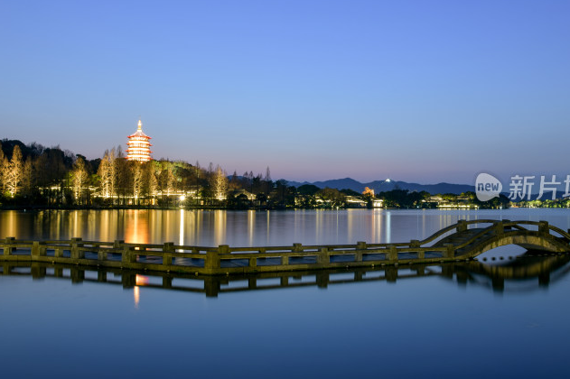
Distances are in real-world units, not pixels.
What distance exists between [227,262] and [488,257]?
17753mm

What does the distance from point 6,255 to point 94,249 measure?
4000mm

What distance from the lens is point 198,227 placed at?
68.0 metres

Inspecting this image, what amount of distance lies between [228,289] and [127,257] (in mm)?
6086

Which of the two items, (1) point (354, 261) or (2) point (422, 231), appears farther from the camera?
(2) point (422, 231)

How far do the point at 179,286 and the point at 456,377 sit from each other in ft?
38.2

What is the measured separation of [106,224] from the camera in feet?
222

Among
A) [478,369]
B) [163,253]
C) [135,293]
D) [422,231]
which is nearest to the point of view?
[478,369]

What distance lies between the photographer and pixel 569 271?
23.9 metres

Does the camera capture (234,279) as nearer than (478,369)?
No

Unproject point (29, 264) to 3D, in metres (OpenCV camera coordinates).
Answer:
(-12.26, 3.64, 23.51)

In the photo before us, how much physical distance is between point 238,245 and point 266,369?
32.3 m

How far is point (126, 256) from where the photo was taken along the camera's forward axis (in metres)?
21.5

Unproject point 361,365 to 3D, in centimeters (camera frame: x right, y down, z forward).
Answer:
(167, 383, 1012)

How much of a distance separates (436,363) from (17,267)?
20384 mm

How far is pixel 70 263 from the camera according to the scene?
2320 cm

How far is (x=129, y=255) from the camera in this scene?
2139 cm

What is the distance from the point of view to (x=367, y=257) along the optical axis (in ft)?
81.9

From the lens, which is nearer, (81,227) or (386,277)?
(386,277)

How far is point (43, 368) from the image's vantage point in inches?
395

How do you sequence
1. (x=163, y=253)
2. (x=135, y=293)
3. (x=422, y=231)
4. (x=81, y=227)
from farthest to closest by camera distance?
1. (x=422, y=231)
2. (x=81, y=227)
3. (x=163, y=253)
4. (x=135, y=293)

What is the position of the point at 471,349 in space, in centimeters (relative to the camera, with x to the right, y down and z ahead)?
(461, 396, 1136)

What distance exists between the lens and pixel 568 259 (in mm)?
27987
